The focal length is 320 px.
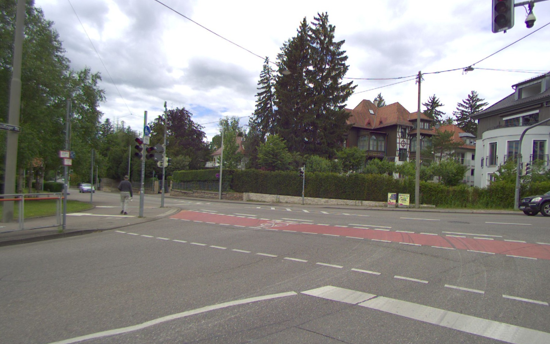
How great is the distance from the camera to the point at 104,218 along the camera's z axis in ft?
37.2

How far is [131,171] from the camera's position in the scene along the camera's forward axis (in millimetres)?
58217

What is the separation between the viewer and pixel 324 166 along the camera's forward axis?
3517 cm

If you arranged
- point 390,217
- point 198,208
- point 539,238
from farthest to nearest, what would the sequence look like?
point 198,208, point 390,217, point 539,238

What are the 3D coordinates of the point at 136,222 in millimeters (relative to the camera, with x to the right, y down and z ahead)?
(-4808, 1708, 10916)

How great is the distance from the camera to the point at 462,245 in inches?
291

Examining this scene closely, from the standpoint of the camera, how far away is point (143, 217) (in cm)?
1224

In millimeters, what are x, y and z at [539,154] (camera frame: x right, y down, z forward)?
(25273, -1640, 30565)

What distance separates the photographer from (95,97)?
2144 centimetres

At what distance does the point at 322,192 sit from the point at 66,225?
22.0m

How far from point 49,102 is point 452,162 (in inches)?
1481

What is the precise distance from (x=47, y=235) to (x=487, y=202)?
26.8m

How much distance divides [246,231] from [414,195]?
748 inches

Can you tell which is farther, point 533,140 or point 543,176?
point 533,140

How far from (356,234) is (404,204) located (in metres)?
17.5

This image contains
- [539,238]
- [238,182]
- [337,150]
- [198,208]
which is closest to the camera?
[539,238]

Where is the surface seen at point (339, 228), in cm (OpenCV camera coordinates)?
(202, 170, 995)

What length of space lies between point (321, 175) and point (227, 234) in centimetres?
2104

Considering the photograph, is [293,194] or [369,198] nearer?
[369,198]

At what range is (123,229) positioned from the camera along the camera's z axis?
32.1 feet

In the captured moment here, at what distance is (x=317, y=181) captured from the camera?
1152 inches

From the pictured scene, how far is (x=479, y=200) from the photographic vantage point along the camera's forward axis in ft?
78.6
